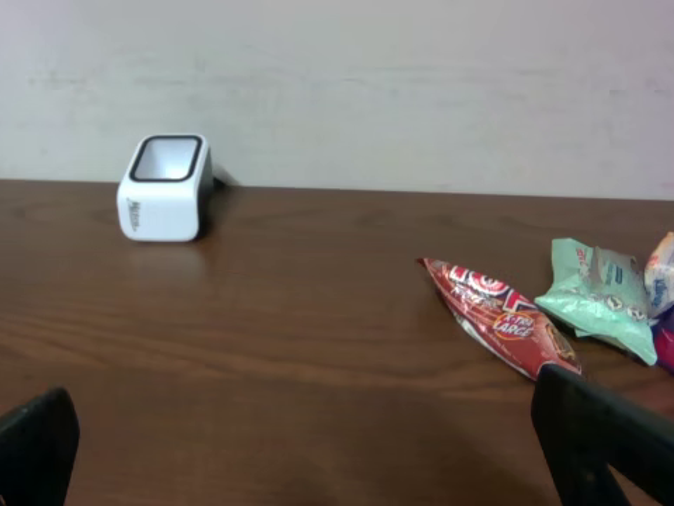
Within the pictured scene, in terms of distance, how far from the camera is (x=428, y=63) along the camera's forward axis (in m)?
0.531

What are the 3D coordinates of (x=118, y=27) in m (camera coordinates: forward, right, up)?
(0.526, -0.266, 0.275)

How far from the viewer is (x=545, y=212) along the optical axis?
56.7 centimetres

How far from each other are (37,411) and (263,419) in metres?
0.233

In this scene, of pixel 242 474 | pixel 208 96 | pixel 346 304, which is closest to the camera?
pixel 242 474

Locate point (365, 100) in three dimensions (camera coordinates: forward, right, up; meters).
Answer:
(0.555, 0.033, 0.184)

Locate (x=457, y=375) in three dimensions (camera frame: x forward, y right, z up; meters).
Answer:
(0.335, 0.084, -0.088)

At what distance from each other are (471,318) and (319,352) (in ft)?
0.401

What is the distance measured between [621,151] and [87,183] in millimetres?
699

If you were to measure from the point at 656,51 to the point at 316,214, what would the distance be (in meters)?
0.402

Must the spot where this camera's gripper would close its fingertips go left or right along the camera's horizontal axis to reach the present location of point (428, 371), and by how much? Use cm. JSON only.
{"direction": "right", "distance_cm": 7.5}

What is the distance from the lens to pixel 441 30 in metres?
0.513

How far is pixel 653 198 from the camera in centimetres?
60.0

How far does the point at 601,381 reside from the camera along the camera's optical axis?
335 mm

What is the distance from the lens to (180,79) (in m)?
0.554

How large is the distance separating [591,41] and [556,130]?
0.096 m

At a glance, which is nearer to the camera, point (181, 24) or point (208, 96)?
point (181, 24)

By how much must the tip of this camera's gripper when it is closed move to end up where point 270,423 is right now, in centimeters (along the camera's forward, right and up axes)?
(19.7, -3.4, -7.6)

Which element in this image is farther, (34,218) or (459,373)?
(34,218)

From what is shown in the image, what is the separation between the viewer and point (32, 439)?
7.3 centimetres

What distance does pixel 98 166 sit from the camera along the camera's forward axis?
0.620m

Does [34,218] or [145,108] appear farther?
[145,108]

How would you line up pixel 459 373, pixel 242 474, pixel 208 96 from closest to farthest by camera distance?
1. pixel 242 474
2. pixel 459 373
3. pixel 208 96

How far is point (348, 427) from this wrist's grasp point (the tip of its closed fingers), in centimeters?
21.2

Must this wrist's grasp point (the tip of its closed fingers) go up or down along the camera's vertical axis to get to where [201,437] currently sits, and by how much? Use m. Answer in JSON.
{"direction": "down", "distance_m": 0.082}

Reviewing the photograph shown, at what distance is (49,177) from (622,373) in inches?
28.31

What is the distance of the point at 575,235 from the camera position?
519 mm
